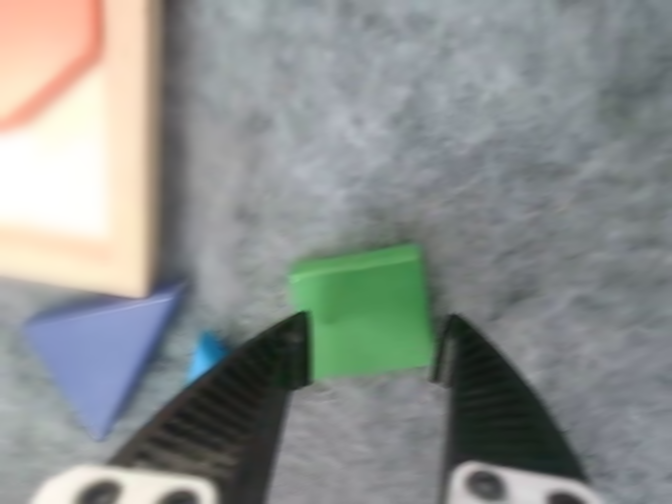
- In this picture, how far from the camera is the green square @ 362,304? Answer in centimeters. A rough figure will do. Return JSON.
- {"estimate_cm": 13}
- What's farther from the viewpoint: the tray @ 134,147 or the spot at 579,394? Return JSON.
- {"estimate": "spot at 579,394"}
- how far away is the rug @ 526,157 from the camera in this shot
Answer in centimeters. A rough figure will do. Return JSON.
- {"estimate_cm": 11}
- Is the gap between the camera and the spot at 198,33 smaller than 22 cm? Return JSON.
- {"estimate": true}
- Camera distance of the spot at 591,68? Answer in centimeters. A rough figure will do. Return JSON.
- {"estimate_cm": 10}
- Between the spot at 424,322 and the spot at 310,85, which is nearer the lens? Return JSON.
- {"estimate": "spot at 310,85"}
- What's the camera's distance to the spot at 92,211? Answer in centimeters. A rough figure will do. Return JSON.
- {"estimate_cm": 12}
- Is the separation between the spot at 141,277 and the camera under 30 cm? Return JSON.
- {"estimate": true}
